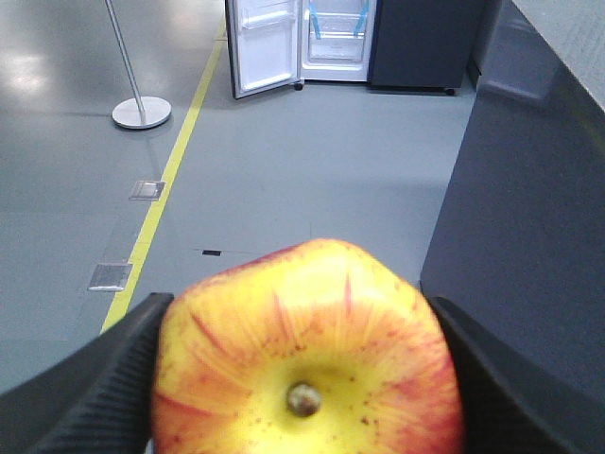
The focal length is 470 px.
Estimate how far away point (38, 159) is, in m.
2.029
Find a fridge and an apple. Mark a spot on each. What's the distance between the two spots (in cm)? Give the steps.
Fridge: at (285, 42), depth: about 229.3 cm
Apple: at (303, 350), depth: about 8.9 cm
Difference in the image plane: about 86.5 cm
Depth difference = 229.3 - 8.9 = 220.4 cm
Straight-line distance = sqrt(difference in the image plane^2 + depth difference^2) = sqrt(86.5^2 + 220.4^2) = 236.8 cm
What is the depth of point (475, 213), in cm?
107.9
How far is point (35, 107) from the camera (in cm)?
234.6
